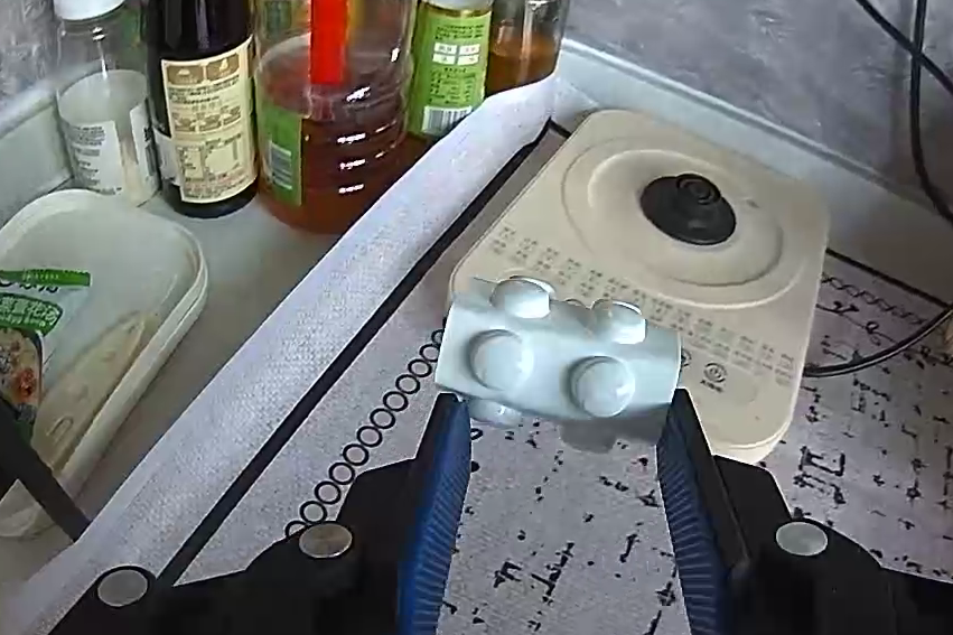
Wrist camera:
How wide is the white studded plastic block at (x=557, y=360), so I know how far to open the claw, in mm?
20 millimetres

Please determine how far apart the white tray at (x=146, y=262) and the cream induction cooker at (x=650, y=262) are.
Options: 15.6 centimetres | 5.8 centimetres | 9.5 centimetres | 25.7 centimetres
25.7 centimetres

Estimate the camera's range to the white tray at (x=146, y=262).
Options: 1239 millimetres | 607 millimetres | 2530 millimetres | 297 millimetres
297 millimetres

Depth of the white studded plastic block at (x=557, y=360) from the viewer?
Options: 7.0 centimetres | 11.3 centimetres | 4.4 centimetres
11.3 centimetres

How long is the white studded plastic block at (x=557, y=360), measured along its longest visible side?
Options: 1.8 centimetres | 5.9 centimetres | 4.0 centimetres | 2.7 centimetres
4.0 centimetres

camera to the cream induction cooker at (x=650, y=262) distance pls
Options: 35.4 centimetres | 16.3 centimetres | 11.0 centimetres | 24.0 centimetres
35.4 centimetres

